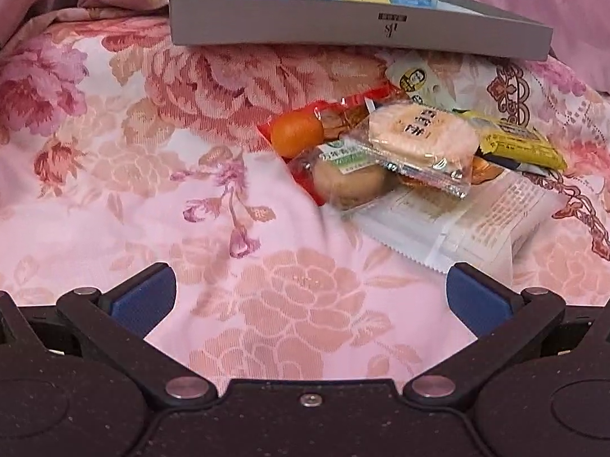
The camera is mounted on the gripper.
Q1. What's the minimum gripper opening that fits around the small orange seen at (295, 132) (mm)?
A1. 36 millimetres.

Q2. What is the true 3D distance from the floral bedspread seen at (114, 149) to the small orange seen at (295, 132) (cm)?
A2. 12.8 centimetres.

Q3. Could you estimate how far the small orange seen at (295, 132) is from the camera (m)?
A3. 0.277 metres.

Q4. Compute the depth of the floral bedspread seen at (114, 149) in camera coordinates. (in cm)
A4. 27.3 centimetres.

